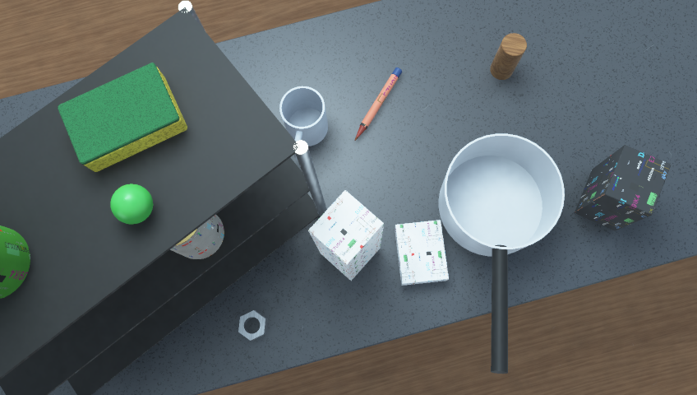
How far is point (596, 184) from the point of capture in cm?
89.2

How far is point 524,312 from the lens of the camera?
1766mm

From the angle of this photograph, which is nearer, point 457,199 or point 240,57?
point 457,199

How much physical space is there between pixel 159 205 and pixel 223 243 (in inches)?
6.67

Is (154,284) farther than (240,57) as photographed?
No

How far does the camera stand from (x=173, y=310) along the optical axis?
92.4 cm

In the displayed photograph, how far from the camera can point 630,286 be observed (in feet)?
5.82

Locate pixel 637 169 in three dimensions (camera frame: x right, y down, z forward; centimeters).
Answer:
(39.8, -3.9, 83.1)

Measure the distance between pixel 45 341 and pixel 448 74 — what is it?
711 mm

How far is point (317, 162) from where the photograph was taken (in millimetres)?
977

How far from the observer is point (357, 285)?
931 mm

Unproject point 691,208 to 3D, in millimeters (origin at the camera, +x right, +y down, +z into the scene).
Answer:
(536, 17, 943)

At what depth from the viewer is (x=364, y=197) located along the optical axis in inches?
37.86

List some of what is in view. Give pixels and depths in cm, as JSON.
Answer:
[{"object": "cylinder", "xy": [508, 56], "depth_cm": 92.0}, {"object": "mug", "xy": [304, 113], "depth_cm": 99.2}]

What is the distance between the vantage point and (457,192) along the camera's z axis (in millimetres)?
955

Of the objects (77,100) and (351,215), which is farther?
(351,215)

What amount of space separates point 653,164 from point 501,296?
27.9cm

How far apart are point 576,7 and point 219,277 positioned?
74.4 centimetres
